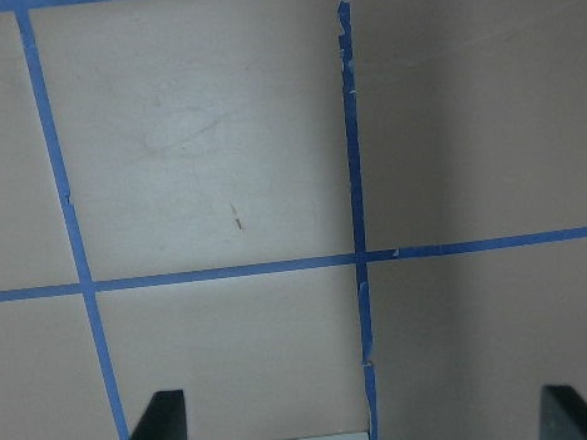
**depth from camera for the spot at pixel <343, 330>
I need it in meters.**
0.541 meters

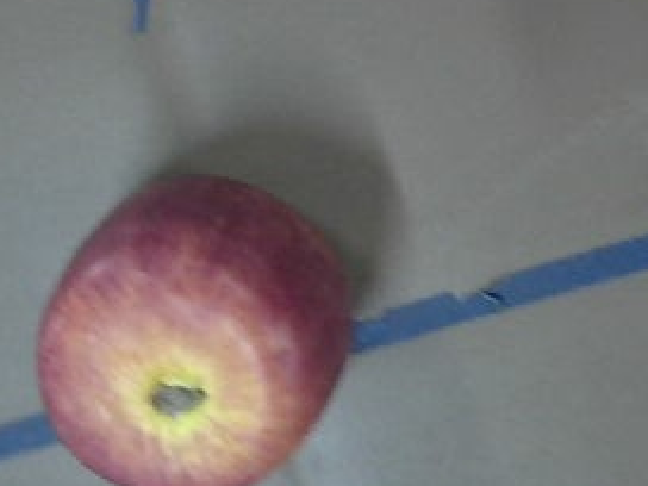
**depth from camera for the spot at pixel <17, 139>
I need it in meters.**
0.312 meters

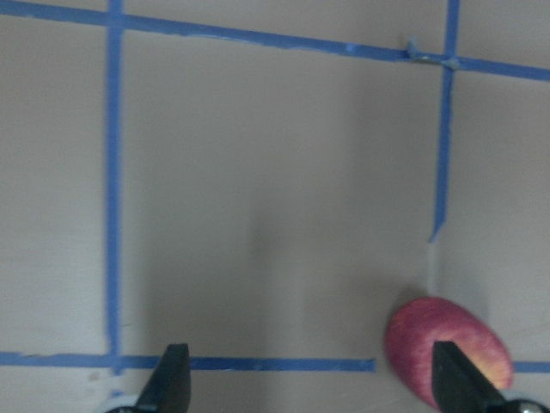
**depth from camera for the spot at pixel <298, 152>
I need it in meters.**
0.293 meters

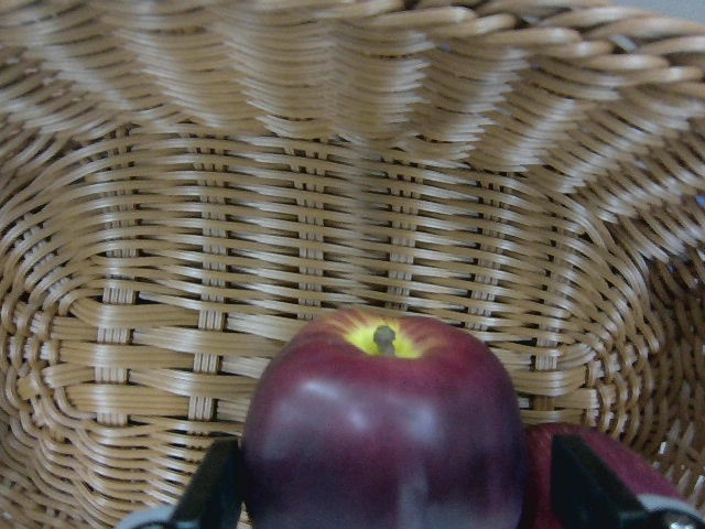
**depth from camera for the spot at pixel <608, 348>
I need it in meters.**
0.195 meters

